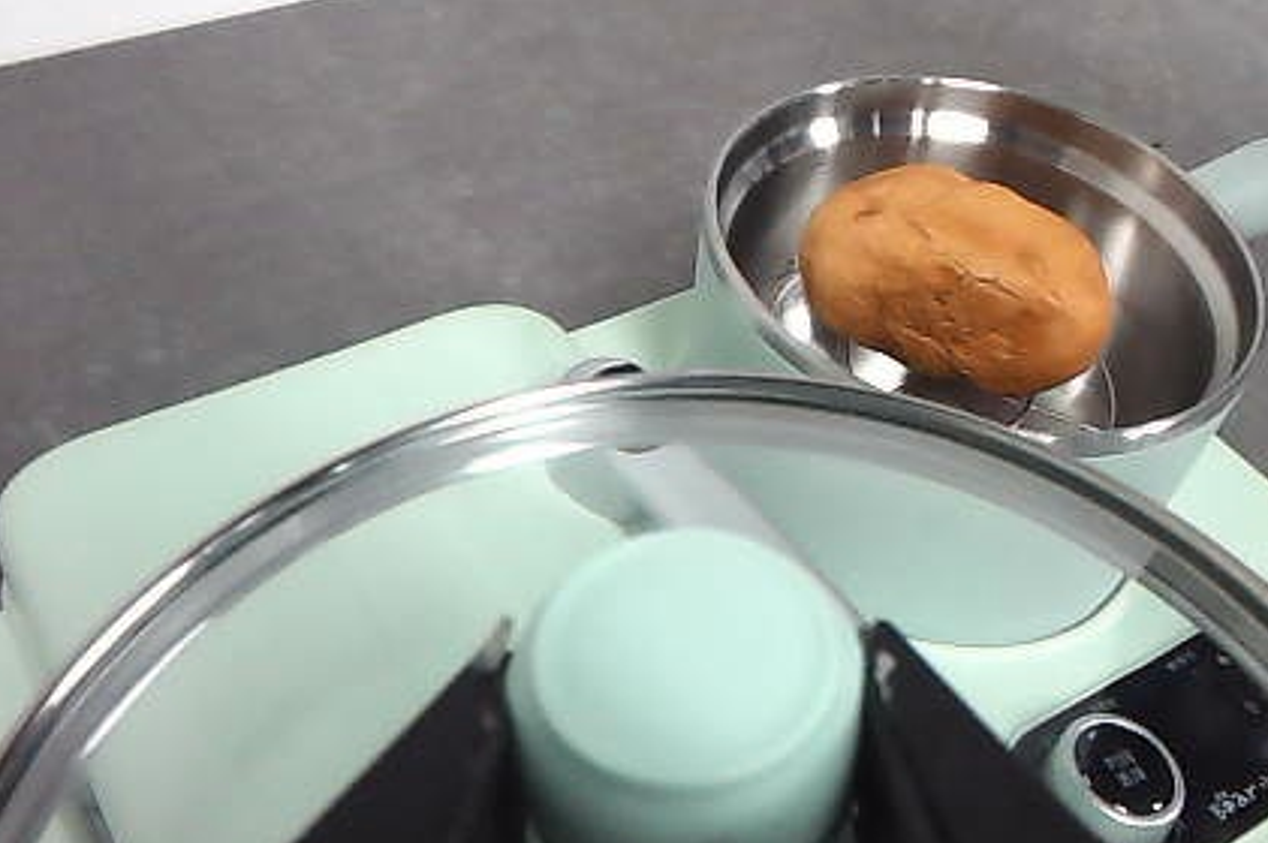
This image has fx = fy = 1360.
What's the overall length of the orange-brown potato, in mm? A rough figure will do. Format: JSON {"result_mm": 92}
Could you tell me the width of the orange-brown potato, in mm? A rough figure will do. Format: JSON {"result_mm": 59}
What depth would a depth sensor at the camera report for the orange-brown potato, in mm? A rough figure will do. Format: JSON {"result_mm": 383}
